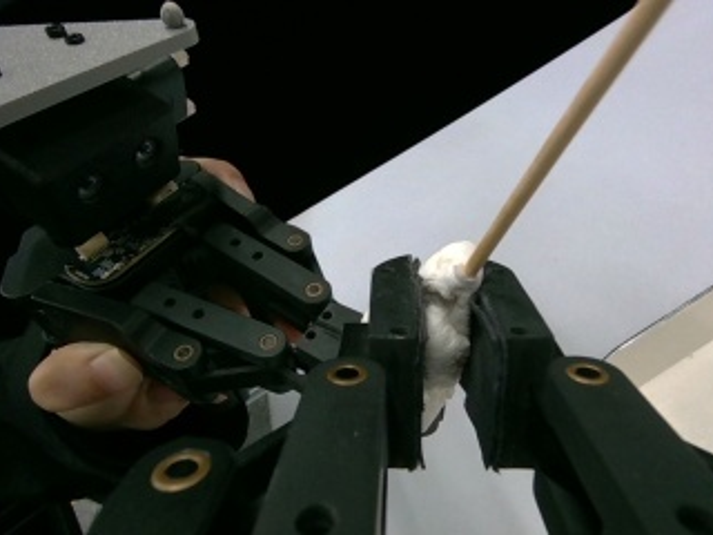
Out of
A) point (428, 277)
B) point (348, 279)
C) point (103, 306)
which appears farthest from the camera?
point (348, 279)

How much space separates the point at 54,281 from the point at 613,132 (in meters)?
0.328

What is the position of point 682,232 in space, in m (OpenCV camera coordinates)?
(0.160, -0.017, 0.223)

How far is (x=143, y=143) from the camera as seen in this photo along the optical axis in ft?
0.450

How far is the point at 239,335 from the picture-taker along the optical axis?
0.136 m

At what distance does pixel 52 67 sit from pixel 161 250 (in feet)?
0.182

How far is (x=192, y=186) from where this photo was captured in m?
0.163

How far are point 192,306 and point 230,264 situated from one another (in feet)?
0.063

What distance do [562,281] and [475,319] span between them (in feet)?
0.577

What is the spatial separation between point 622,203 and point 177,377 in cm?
24.3

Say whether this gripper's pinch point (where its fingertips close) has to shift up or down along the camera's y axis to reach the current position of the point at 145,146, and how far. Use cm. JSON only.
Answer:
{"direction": "up", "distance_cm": 4.0}

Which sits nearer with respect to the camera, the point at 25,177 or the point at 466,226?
the point at 25,177

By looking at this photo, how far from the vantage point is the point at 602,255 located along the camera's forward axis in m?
0.239

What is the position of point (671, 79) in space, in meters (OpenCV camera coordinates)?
(0.229, -0.137, 0.330)

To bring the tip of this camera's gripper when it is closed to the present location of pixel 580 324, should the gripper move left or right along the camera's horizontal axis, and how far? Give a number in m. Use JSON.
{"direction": "right", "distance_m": 0.085}

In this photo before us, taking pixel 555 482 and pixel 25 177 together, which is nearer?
pixel 555 482

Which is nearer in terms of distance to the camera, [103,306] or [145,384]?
[103,306]

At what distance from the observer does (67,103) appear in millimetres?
125

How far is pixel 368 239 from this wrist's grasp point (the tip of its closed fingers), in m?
0.270

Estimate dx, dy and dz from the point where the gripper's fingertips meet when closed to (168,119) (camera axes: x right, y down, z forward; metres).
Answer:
(-0.071, -0.048, 0.028)

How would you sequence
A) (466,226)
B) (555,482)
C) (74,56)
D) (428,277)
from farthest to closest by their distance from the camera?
(466,226) → (74,56) → (428,277) → (555,482)

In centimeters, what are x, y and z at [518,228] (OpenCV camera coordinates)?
(10.0, -2.4, 29.2)

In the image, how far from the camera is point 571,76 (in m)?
0.414

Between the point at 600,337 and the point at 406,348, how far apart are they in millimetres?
165

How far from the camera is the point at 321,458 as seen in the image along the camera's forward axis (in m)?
0.054

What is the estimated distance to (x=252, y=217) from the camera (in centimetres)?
16.2

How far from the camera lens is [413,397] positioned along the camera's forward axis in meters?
0.076
